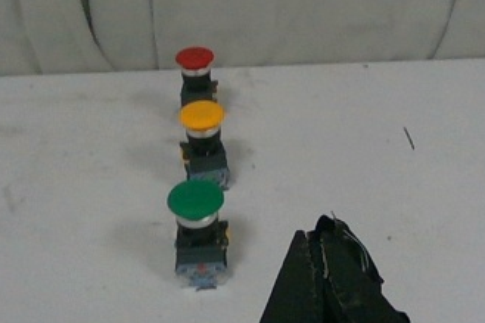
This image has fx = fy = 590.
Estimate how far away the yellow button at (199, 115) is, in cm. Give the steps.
Real size ≈ 3.6 cm
Endpoints: (180, 115), (223, 115)
Size in the image = 223 - 180 = 43 px
Depth = focal length * real size / size in the image = 590 * 3.6 / 43 = 49.4 cm
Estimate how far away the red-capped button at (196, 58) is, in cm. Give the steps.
Real size ≈ 3.7 cm
Endpoints: (176, 58), (213, 58)
Size in the image = 213 - 176 = 37 px
Depth = focal length * real size / size in the image = 590 * 3.7 / 37 = 59.0 cm
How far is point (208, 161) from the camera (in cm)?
50.4
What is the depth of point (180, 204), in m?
0.399
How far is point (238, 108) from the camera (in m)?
0.643
